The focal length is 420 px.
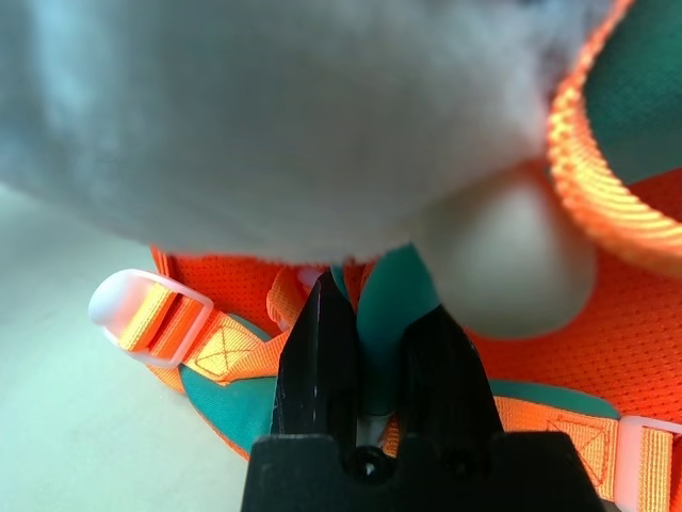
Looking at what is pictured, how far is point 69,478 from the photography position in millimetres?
165

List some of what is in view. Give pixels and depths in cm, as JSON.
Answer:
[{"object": "backpack", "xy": [389, 309], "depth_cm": 8.6}]

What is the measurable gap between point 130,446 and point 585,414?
170 millimetres

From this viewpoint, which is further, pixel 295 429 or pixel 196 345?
pixel 196 345

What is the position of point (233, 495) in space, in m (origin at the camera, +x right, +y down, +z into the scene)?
(-0.040, 0.095, 0.164)

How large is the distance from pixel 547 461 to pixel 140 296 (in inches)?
5.12

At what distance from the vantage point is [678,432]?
11.3cm

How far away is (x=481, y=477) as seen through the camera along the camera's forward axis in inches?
2.42

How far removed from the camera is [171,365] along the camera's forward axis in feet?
0.483

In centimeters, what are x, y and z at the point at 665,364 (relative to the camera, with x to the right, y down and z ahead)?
(8.7, 2.9, 10.9)

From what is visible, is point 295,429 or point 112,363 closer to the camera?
point 295,429

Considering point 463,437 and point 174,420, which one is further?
point 174,420

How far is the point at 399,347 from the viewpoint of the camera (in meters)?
0.091

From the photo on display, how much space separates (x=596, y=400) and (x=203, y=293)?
12.9cm

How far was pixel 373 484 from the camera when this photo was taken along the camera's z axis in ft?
0.199

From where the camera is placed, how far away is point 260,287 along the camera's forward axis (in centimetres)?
14.7

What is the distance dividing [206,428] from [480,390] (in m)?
0.139

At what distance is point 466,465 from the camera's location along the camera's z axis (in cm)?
6.6
